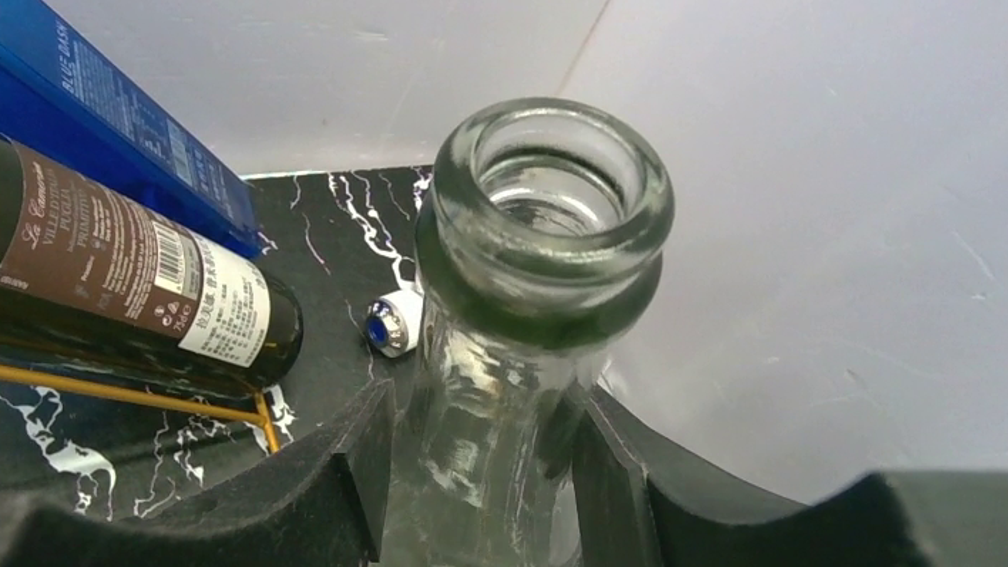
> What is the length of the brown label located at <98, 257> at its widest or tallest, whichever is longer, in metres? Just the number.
0.072
